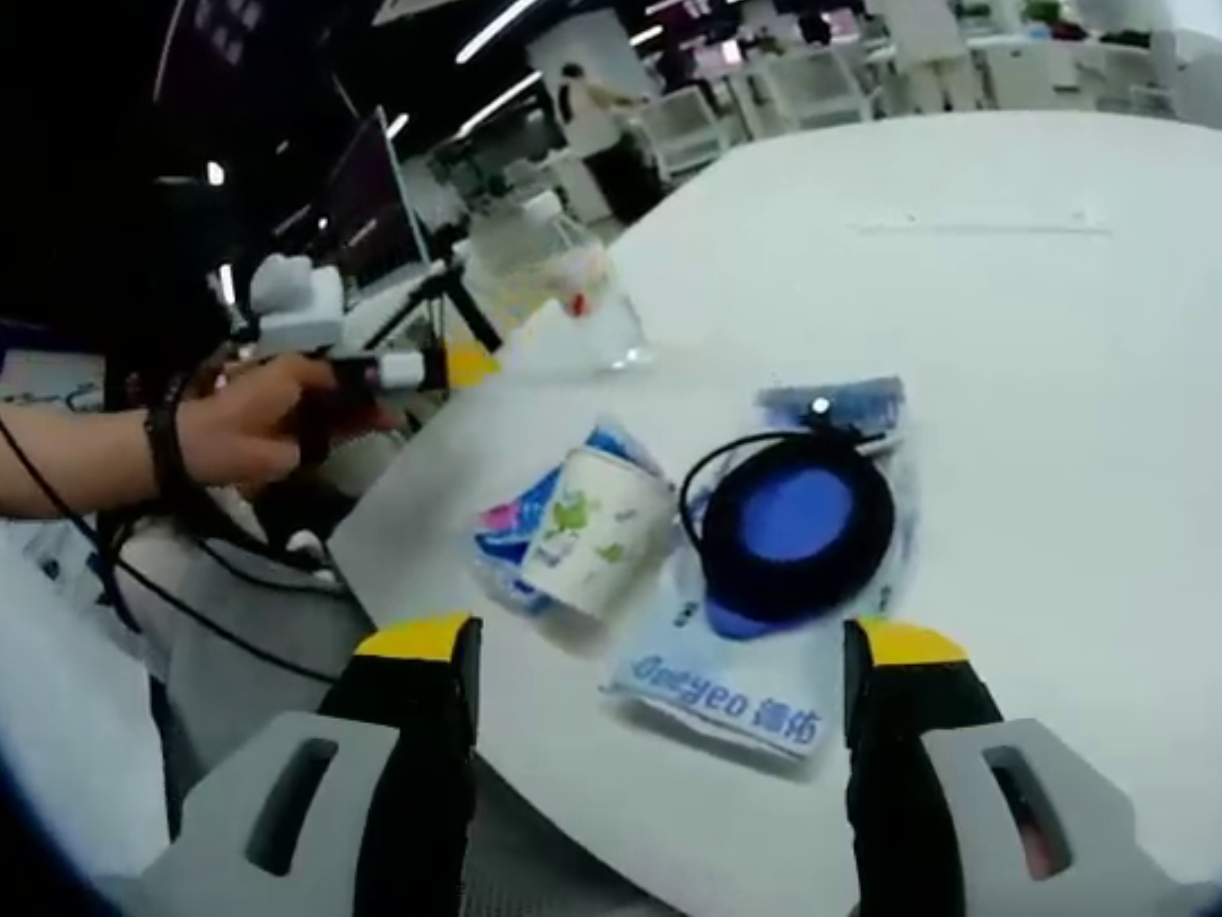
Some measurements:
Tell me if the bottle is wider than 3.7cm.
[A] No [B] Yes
[B]
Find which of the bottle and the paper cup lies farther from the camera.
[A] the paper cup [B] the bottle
[B]
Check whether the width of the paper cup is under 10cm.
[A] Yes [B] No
[A]
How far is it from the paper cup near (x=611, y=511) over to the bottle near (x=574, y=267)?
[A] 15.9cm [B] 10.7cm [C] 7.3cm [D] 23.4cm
[D]
